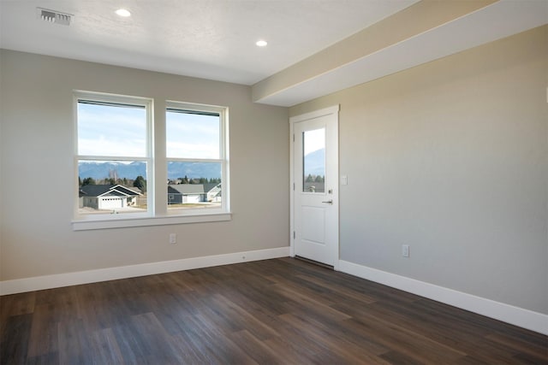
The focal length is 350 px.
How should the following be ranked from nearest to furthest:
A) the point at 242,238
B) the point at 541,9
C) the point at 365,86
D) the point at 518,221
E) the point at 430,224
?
the point at 541,9 → the point at 518,221 → the point at 430,224 → the point at 365,86 → the point at 242,238

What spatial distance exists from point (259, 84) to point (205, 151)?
1.24 m

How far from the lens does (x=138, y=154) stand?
4488 millimetres

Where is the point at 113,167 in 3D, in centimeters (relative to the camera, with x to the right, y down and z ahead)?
(-201, -19, 434)

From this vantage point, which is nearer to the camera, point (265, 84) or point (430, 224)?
point (430, 224)

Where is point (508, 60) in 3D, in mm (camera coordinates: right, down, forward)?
(1922, -1005, 2850)

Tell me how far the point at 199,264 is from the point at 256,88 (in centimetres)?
263

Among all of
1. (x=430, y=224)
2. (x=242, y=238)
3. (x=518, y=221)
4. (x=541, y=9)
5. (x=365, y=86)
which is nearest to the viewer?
(x=541, y=9)

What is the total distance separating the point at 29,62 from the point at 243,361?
12.5 feet

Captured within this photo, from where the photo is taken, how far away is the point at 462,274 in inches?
125

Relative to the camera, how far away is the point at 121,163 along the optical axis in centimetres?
439

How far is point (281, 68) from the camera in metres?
4.41

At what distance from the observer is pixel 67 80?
3971mm

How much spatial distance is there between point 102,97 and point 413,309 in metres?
4.18

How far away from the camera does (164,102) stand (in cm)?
455

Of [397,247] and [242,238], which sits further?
[242,238]

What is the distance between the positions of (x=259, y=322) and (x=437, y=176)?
217cm

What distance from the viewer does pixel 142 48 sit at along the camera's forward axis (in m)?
3.68

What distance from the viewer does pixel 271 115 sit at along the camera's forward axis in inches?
212

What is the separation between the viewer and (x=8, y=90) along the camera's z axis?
3.68 m

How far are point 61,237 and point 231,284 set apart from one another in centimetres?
199

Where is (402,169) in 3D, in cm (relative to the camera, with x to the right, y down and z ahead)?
(138, -14, 374)

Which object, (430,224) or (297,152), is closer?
(430,224)
